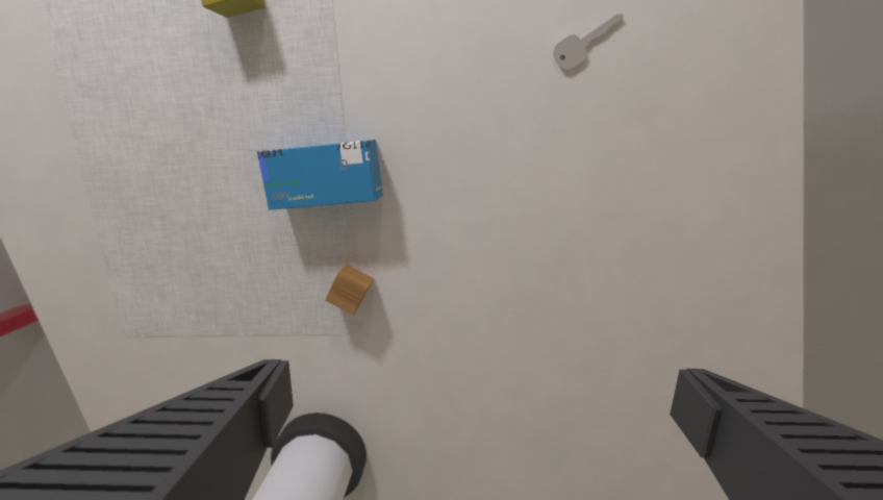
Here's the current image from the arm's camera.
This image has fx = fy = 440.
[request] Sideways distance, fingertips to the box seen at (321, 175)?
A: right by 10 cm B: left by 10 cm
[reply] B
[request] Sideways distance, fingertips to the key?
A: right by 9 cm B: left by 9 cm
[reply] A
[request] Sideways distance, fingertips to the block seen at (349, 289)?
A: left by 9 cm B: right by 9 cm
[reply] A
